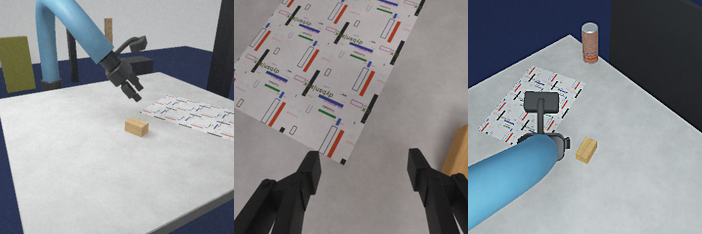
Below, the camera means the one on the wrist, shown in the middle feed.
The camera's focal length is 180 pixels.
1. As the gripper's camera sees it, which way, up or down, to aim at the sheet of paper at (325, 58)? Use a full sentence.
In image space, the end effector points at the sheet of paper at (325, 58) after moving up.
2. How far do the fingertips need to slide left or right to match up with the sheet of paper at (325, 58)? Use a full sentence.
The off-center distance of the sheet of paper at (325, 58) from the gripper centerline is 51 millimetres to the left.
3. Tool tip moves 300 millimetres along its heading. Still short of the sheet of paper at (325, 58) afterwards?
no
